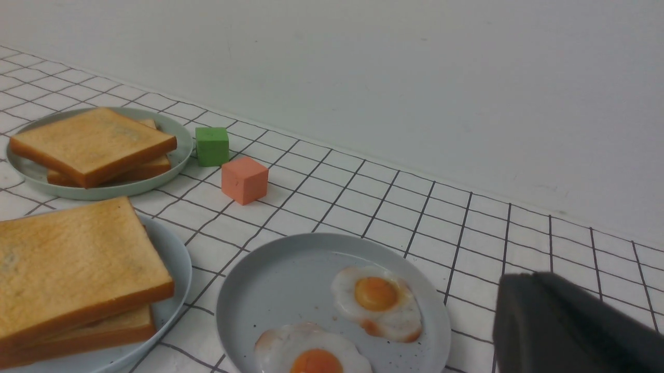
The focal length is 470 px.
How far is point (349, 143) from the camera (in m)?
0.640
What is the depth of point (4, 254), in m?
0.345
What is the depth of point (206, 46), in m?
0.646
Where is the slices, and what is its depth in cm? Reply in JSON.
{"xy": [73, 264], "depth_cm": 34.8}
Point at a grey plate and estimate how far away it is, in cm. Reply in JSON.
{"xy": [280, 280], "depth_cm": 42.0}
